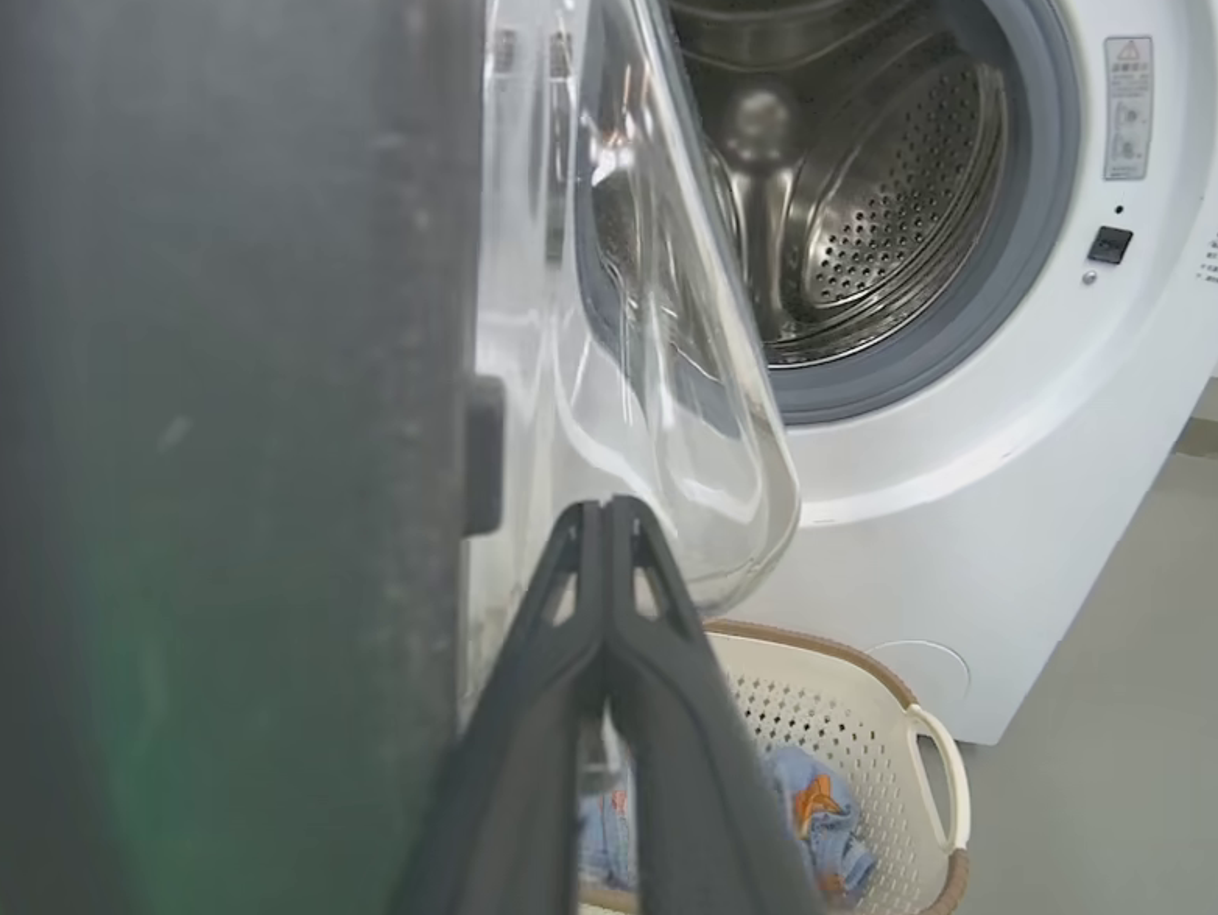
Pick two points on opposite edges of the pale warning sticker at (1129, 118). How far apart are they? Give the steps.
True size ≈ 7.8 cm
Edge pixels: (1129, 38), (1129, 178)
Size in the image = 178 − 38 = 140 px
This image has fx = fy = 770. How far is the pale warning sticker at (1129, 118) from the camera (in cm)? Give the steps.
Distance = focal length × true size / size in the image = 770 × 7.8 / 140 = 42.9 cm
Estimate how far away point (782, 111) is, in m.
0.473
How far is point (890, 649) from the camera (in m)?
0.607
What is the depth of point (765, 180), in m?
0.492
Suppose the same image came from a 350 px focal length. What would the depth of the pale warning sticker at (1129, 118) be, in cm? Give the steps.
Distance = focal length × true size / size in the image = 350 × 7.8 / 140 = 19.5 cm
